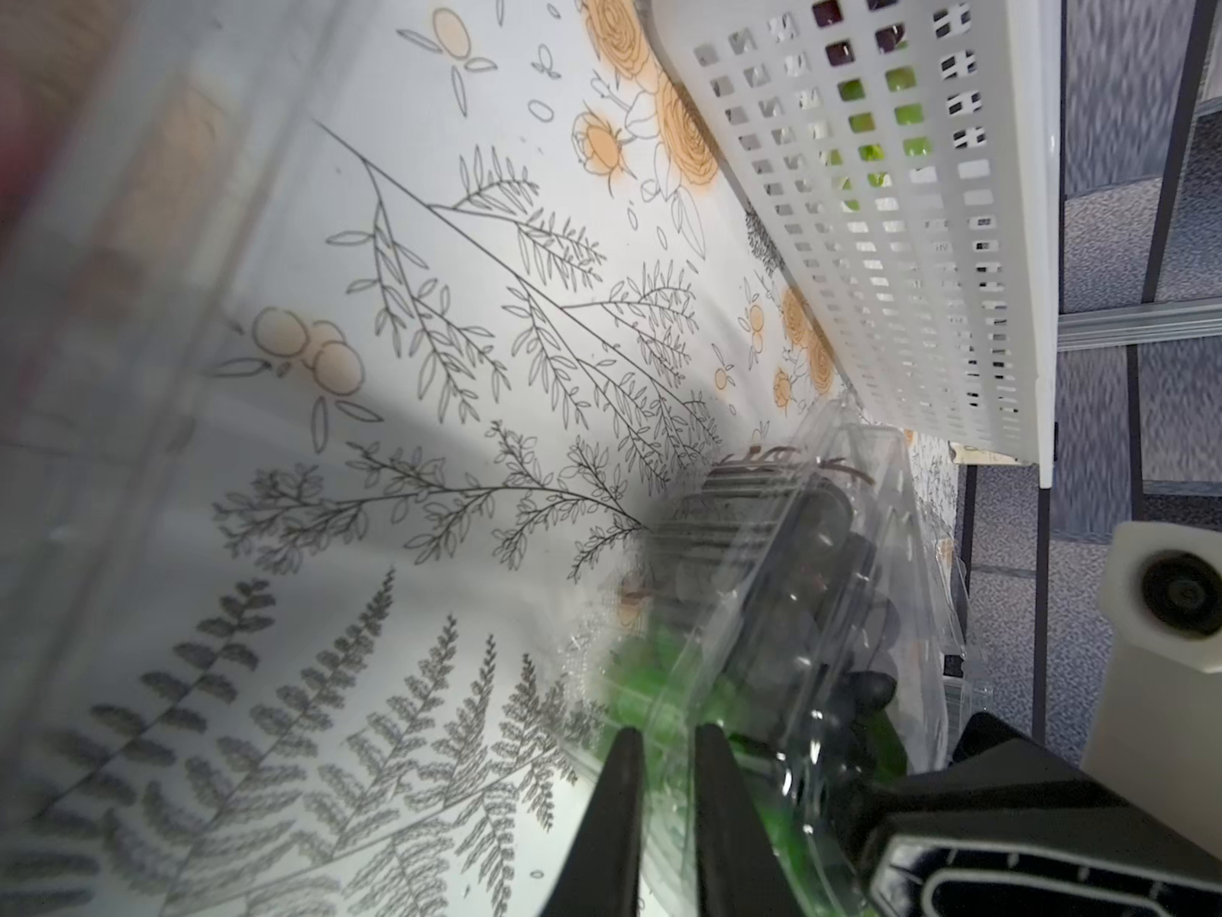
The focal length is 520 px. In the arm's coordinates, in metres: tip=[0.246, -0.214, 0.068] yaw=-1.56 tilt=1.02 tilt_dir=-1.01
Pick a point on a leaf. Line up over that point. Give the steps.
Leaf: pixel (238, 367)
Going straight down, the gripper lands at: (487, 676)
Offset right in the image: about -0.048 m
Offset up in the image: about 0.065 m
Image right, in the arm's axes = (cos(yaw), sin(yaw)) = (cos(-1.56), sin(-1.56)) = (0.011, -1.000)
Image up, in the arm's axes = (-sin(yaw), cos(yaw)) = (1.000, 0.011)
Move = offset right * image right + offset up * image up = -0.048 * (0.011, -1.000) + 0.065 * (1.000, 0.011) = (0.064, 0.049) m
Target = tip + move = (0.246, -0.214) + (0.064, 0.049) = (0.310, -0.165) m
Length of the move = sqrt(0.064^2 + 0.049^2) = 0.081 m
Lined up before the move (within 0.02 m)? 0.081 >= 0.02, so no
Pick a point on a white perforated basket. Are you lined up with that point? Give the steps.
White perforated basket: pixel (895, 173)
Going straight down, the gripper lands at: (487, 676)
Offset right in the image: about 0.098 m
Offset up in the image: about 0.133 m
Image right, in the arm's axes = (cos(yaw), sin(yaw)) = (cos(-1.56), sin(-1.56)) = (0.011, -1.000)
Image up, in the arm's axes = (-sin(yaw), cos(yaw)) = (1.000, 0.011)
Move = offset right * image right + offset up * image up = 0.098 * (0.011, -1.000) + 0.133 * (1.000, 0.011) = (0.134, -0.097) m
Target = tip + move = (0.246, -0.214) + (0.134, -0.097) = (0.380, -0.311) m
Length of the move = sqrt(0.134^2 + (-0.097)^2) = 0.165 m
Lined up (within 0.02 m)? 0.165 >= 0.02, so no
